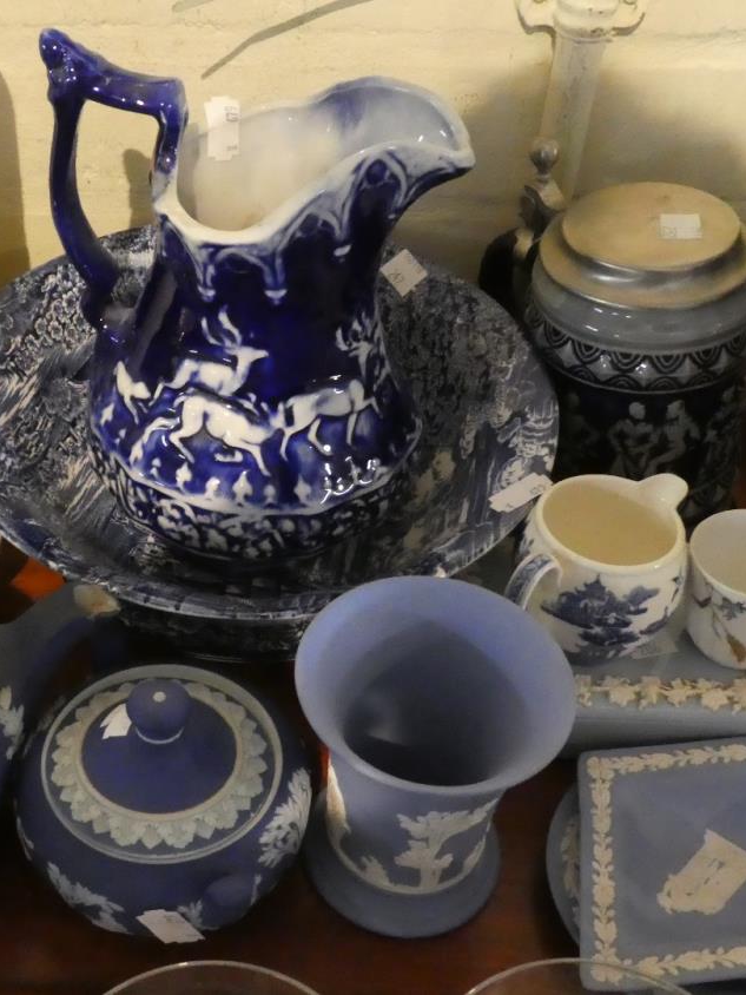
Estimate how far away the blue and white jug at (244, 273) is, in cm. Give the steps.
Opposite edges: (45, 31), (380, 515)
Actual span ≈ 28.9 cm
Apparent span = sqrt((380 - 45)^2 + (515 - 31)^2) = 589 px
Focal length ≈ 1150 px
Depth = focal length * actual span / apparent span = 1150 * 28.9 / 589 = 56.4 cm
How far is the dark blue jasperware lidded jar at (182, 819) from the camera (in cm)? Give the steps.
Opposite edges: (14, 799), (313, 799)
Actual span ≈ 12.8 cm
Apparent span = 313 - 14 = 299 px
Depth = focal length * actual span / apparent span = 1150 * 12.8 / 299 = 49.2 cm
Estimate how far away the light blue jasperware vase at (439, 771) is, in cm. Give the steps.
Opposite edges: (434, 577), (434, 936)
Actual span ≈ 16.3 cm
Apparent span = 936 - 577 = 359 px
Depth = focal length * actual span / apparent span = 1150 * 16.3 / 359 = 52.2 cm
